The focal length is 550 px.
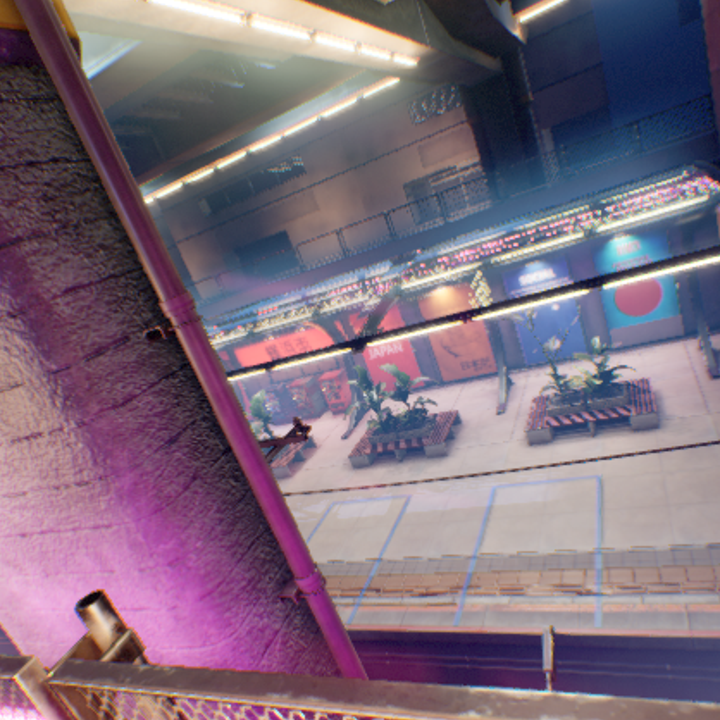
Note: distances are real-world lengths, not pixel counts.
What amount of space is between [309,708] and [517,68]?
33036mm

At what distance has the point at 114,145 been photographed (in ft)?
12.5

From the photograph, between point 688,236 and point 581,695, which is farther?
point 688,236

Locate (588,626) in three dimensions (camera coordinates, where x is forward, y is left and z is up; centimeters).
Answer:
(1073, -465, -545)

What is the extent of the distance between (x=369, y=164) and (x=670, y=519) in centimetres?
3802

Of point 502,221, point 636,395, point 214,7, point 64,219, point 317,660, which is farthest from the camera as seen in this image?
point 502,221

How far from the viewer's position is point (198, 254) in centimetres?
5403

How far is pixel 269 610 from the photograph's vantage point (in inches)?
181

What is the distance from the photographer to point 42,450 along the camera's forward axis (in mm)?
3907

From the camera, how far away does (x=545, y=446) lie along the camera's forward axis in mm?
17904

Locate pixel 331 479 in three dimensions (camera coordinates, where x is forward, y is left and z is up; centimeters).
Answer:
(2124, 111, -477)

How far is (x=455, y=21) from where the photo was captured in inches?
739

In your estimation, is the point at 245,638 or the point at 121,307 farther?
the point at 245,638

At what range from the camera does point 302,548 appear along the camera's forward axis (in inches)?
181

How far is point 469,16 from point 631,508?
1589 centimetres

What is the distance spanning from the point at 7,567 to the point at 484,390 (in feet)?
70.1

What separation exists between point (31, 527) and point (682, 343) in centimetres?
2317

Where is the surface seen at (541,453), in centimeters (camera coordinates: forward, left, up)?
(1758, -589, -311)

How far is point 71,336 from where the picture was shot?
362 centimetres

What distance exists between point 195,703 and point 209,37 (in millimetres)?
9777

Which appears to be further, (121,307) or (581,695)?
(121,307)

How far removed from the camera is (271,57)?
1425cm

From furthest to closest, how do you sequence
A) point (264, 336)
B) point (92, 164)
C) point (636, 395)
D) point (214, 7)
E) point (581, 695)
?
point (264, 336), point (636, 395), point (214, 7), point (92, 164), point (581, 695)
